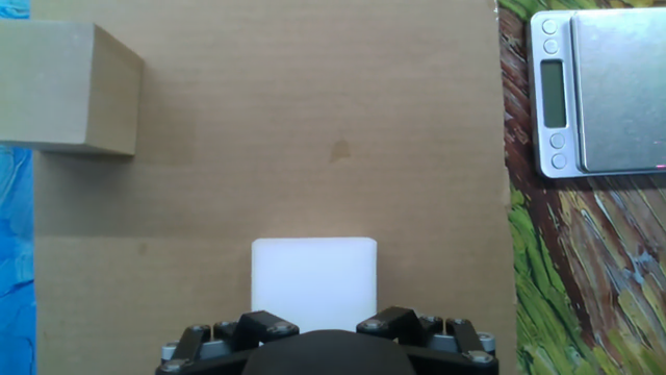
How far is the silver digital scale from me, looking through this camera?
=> 0.294 meters
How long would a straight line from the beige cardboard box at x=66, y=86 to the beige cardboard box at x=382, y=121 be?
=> 0.171 meters
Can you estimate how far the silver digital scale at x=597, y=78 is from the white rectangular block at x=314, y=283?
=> 0.215 meters
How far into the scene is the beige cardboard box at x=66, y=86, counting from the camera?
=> 0.222 meters
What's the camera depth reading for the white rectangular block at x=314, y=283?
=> 0.257 meters
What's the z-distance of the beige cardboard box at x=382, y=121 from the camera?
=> 0.291 meters
